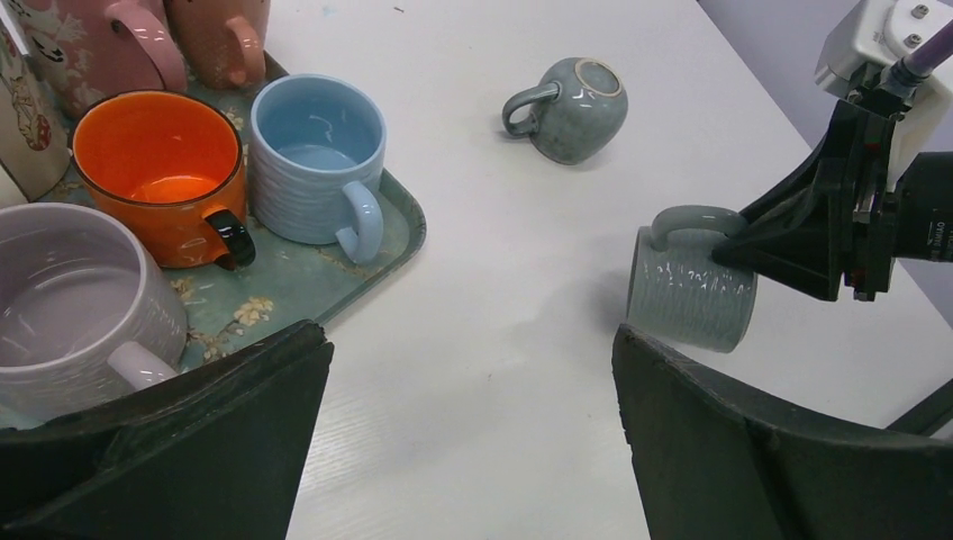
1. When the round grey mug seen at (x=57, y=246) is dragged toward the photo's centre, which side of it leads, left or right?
right
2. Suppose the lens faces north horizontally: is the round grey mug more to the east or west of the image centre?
west
